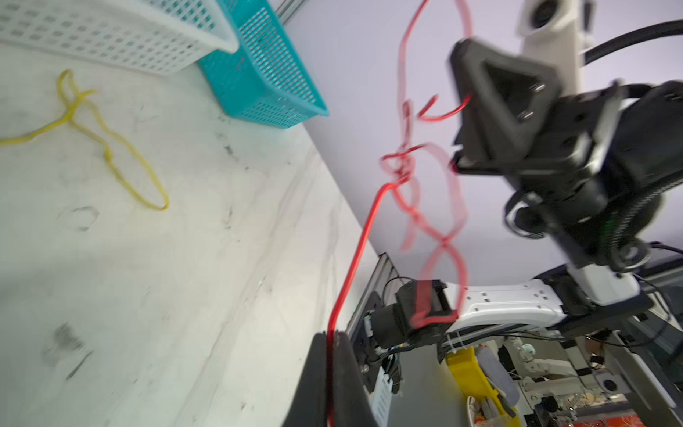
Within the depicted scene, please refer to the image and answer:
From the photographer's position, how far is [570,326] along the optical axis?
42.5cm

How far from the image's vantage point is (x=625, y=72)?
53.3 cm

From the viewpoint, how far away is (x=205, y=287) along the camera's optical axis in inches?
9.78

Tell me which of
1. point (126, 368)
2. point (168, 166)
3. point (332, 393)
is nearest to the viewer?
point (332, 393)

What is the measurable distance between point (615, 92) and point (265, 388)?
35.9 centimetres

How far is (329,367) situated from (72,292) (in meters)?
0.20

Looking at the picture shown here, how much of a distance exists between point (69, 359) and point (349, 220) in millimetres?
540

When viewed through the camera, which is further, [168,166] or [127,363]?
[168,166]

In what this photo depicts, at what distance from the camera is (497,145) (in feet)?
0.60

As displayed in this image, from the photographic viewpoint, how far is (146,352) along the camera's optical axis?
18.6 cm

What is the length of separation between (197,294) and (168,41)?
0.837ft

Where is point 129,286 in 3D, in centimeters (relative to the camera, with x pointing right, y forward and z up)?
(-17.2, 19.6, -5.5)

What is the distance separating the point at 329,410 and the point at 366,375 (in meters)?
0.38

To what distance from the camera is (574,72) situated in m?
0.20

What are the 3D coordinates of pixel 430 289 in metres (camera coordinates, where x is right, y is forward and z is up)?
(0.145, 0.418, -0.115)

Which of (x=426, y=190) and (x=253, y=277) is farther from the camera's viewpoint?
(x=426, y=190)

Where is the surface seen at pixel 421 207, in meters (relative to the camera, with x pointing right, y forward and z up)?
(0.227, 0.728, 0.019)

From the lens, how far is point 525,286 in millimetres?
458

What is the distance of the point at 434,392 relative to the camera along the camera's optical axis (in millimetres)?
586

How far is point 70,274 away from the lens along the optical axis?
169 mm

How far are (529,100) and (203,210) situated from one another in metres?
0.32

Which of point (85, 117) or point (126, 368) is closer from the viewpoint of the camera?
point (126, 368)

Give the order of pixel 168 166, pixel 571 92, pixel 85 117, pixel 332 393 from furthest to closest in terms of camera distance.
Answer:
pixel 168 166
pixel 85 117
pixel 571 92
pixel 332 393
